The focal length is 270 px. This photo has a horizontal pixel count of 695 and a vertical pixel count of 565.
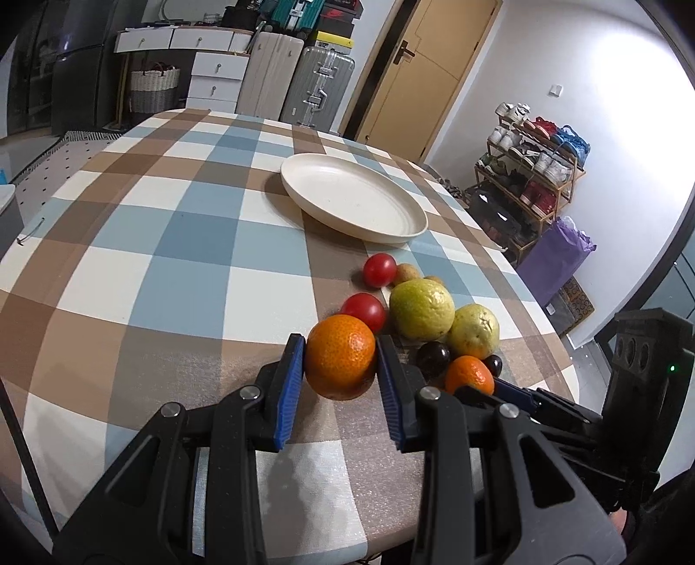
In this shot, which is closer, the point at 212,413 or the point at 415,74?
the point at 212,413

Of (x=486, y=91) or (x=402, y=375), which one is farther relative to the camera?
(x=486, y=91)

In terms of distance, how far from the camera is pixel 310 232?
0.33 meters

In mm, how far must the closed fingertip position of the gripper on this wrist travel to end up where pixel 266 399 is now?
60

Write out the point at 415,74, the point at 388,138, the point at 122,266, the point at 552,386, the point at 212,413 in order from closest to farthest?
the point at 212,413
the point at 122,266
the point at 552,386
the point at 415,74
the point at 388,138

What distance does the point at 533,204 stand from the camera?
1516 millimetres

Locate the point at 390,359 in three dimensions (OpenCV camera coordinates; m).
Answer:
(0.019, 0.033, 0.097)

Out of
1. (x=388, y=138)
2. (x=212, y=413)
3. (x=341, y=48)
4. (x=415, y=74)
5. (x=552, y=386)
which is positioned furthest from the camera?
(x=388, y=138)

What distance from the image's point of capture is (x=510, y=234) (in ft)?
3.83

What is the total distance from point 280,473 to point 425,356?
0.520 ft

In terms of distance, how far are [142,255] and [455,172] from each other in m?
3.27

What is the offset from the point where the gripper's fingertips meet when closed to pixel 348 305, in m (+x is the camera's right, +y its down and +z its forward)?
(0.007, -0.007, 0.098)

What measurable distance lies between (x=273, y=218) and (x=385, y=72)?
2.77 m

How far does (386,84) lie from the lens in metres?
2.26

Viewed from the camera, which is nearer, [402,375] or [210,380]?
[402,375]

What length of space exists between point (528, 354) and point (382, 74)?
2868 millimetres

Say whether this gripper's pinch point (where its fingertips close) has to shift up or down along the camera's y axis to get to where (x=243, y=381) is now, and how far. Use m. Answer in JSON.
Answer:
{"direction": "down", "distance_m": 0.043}

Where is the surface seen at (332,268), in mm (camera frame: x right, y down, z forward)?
(-8, -5, 298)

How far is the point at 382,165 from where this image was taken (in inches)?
27.11

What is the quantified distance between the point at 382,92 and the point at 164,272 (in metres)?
2.91

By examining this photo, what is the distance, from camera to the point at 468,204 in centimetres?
206.4

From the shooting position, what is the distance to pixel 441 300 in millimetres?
230

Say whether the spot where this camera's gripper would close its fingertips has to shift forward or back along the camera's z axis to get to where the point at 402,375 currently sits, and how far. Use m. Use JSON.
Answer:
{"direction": "back", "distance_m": 0.044}

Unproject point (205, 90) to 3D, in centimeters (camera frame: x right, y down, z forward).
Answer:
(-104.4, -141.5, 151.7)

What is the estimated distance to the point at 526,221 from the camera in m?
1.71

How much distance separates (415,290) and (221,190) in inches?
11.06

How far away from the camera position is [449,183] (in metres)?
2.62
